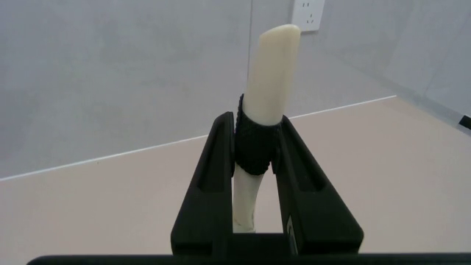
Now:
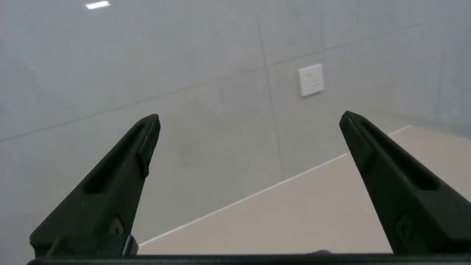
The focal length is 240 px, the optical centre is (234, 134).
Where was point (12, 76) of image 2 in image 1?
out of view
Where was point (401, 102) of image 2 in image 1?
[398, 68]
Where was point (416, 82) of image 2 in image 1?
[424, 48]
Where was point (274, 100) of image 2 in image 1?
[252, 27]
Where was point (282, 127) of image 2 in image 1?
[255, 66]
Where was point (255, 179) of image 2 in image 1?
[208, 122]
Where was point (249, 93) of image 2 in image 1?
[219, 9]
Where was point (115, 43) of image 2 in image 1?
out of view
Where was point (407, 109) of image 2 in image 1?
[401, 77]
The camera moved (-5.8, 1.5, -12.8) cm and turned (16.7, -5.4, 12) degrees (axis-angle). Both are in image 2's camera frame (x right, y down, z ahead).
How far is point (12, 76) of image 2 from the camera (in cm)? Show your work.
Match in image 1: out of view, so can't triangulate
Depth ≈ 45.3 cm
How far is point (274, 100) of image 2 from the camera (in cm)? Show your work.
Match in image 1: (252, 27)
Lens distortion: small
Corrected for the turn = (252, 27) rotated by (-16.7, 5.4, -12) degrees = (258, 99)
Parallax in x = 258 - 274 = -16 px
Pixels from centre = 258 - 234 = 24 px
Depth = (focal length × move right - pixels from centre × move ahead) / parallax = (240 × (-5.8) - 24 × (-12.8)) / (-16) = (-1392 - (-307.2)) / (-16) = -1084.8 / (-16) = 67.8 cm
